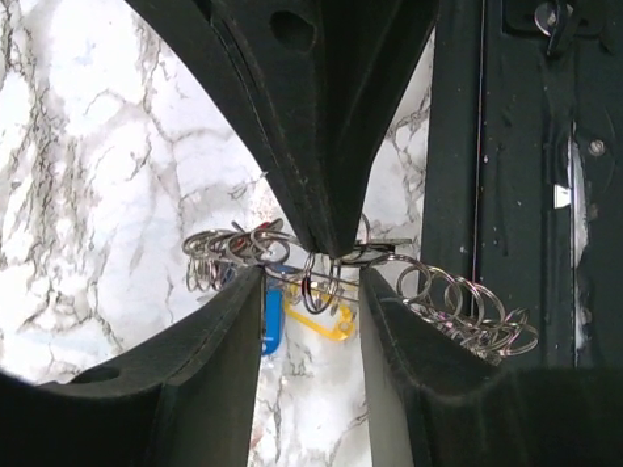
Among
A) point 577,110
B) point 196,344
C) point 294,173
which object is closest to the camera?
point 196,344

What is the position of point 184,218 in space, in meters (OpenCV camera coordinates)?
(-0.083, -0.010, 0.341)

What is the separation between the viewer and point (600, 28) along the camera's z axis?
1.146 feet

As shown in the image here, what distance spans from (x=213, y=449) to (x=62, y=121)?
338mm

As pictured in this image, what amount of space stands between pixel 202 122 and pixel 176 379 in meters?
0.304

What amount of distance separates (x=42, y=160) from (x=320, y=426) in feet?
0.835

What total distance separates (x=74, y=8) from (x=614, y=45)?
39.3 centimetres

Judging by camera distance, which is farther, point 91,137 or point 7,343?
point 91,137

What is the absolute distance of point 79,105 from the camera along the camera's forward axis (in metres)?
0.361

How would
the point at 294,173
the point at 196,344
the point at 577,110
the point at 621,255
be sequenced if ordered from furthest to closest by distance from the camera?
the point at 577,110 → the point at 621,255 → the point at 294,173 → the point at 196,344

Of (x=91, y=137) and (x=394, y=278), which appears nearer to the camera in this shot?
(x=394, y=278)

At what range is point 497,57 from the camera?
355 mm

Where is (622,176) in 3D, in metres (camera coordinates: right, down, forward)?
(0.208, -0.038, 0.331)

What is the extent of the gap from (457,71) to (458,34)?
2.9 cm

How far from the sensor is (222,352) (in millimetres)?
89

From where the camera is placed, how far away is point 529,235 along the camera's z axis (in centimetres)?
33.0

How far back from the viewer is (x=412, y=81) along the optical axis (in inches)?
13.94

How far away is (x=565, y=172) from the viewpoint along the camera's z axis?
33.5 cm

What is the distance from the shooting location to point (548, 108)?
34.5cm

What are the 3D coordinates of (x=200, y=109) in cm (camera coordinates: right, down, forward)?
(-7.7, -8.6, 35.6)

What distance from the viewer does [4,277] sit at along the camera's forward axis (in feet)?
1.111

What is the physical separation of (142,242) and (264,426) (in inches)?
5.51

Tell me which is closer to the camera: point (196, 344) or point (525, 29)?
point (196, 344)
